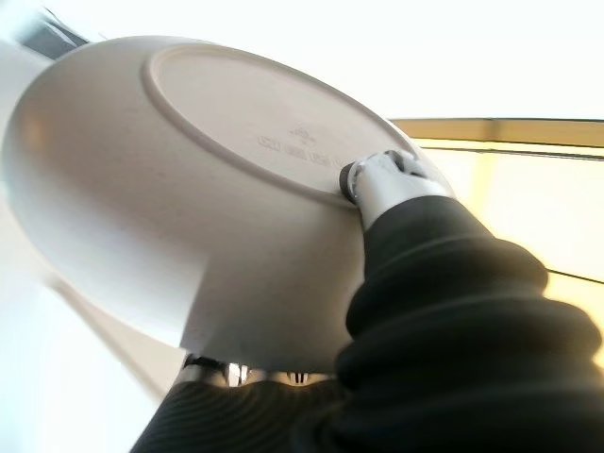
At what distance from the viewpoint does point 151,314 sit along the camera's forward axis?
0.08 metres

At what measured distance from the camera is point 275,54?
0.56 m

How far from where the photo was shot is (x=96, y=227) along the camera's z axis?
0.08 metres

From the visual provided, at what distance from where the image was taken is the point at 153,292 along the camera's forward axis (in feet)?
0.26

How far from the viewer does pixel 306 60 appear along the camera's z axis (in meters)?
0.56

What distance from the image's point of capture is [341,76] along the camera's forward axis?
590 millimetres

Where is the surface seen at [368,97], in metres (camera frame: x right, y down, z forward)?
(0.154, -0.299, 0.649)

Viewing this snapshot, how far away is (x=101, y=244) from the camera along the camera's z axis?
0.256 ft

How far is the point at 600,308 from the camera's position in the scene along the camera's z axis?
1.670ft

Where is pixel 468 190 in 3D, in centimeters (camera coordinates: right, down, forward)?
(36.6, -8.9, 63.0)

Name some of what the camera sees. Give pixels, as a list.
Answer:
- round white plate (180,189)
